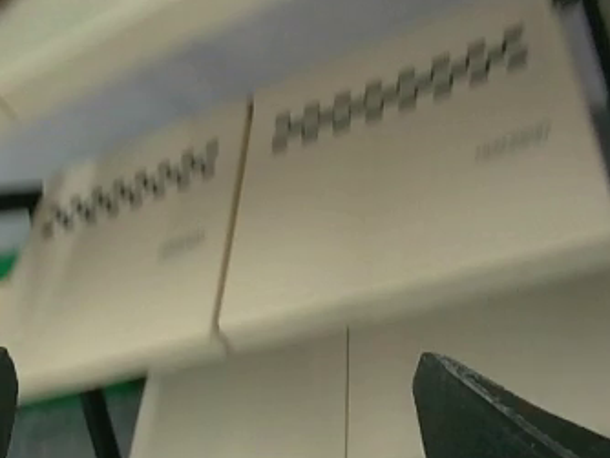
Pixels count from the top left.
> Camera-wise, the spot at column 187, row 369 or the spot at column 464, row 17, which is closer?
The spot at column 464, row 17
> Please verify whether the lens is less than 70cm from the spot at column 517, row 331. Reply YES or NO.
YES
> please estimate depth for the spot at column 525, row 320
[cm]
56.2cm
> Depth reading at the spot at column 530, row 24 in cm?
44.7cm
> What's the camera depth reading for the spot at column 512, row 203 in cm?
37.1cm
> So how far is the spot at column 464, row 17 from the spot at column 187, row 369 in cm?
40.4cm
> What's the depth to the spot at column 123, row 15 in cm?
30.1cm
